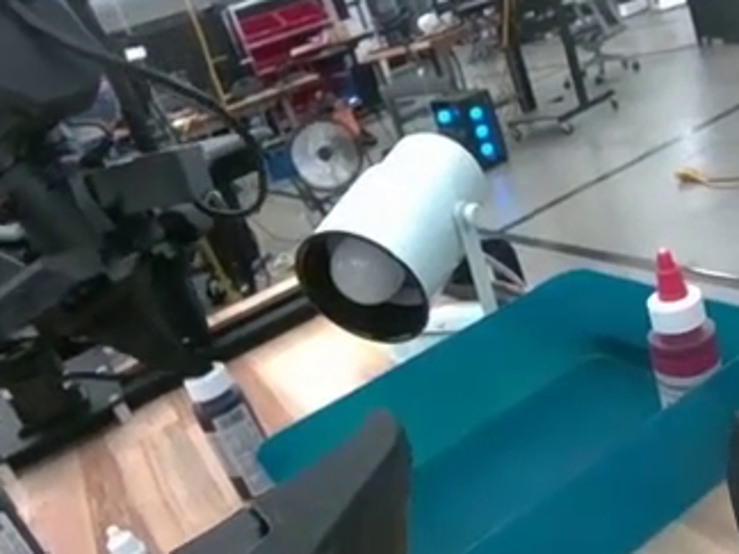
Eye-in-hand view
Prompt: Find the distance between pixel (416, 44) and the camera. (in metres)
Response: About 4.60 meters.

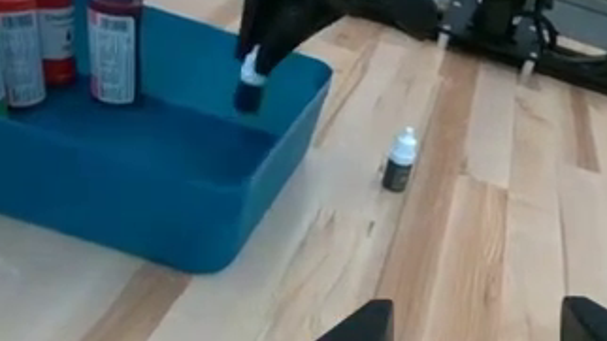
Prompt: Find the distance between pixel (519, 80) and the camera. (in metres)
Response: About 0.70 meters.

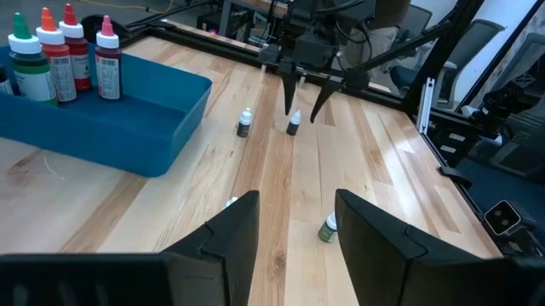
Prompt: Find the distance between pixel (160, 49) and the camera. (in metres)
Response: About 0.67 meters.

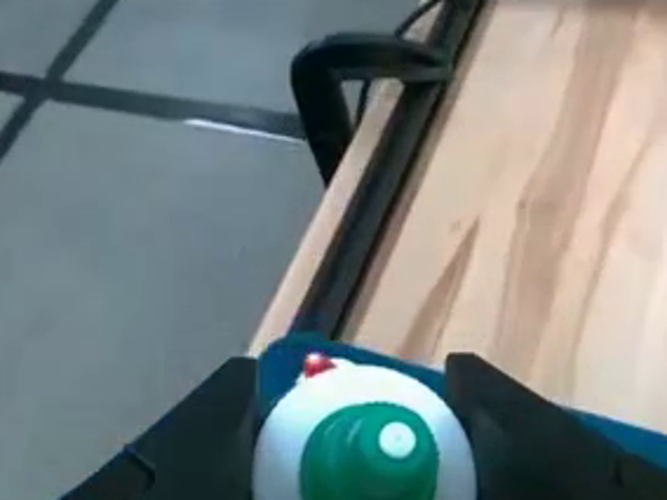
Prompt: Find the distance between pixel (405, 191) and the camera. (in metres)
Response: About 0.45 meters.

